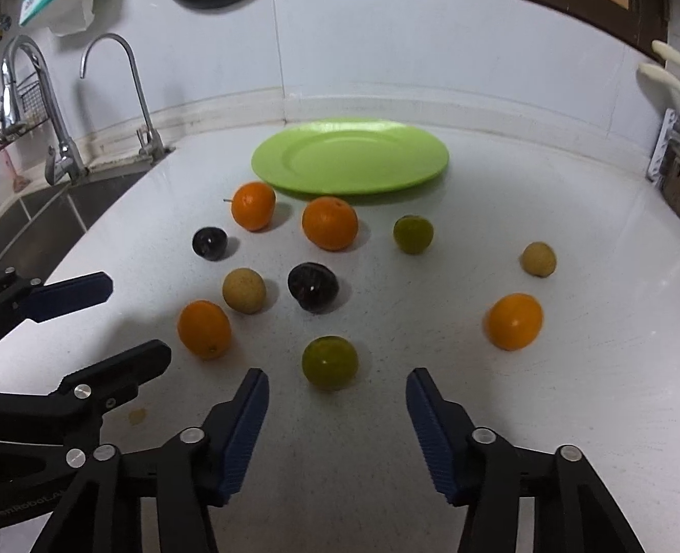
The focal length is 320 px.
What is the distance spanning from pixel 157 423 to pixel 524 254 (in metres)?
0.268

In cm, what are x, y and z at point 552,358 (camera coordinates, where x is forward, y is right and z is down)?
(15.6, 13.0, 4.8)

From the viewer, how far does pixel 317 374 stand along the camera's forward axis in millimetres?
143

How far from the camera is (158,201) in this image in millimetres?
317

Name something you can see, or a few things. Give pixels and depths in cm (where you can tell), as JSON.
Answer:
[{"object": "sink", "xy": [26, 229]}, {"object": "green fruit", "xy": [329, 362], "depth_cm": 14.2}]

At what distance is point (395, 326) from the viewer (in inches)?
7.15

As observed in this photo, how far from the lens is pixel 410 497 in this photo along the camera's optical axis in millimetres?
112

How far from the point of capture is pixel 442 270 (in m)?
0.214

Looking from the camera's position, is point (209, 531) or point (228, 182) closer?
point (209, 531)

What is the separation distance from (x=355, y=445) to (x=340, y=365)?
4.0 cm

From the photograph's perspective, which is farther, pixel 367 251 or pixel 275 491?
pixel 367 251

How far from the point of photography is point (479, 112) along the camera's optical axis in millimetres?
412

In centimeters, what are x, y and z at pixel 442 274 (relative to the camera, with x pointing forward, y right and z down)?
(21.1, 7.1, -0.2)

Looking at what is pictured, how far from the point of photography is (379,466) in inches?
4.91

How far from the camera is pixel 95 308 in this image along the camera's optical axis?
0.202 m

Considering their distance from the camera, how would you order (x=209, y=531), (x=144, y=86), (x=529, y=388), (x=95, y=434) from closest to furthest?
(x=209, y=531) < (x=95, y=434) < (x=529, y=388) < (x=144, y=86)

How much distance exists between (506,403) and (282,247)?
0.188m

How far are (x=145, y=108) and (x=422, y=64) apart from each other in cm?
44.7
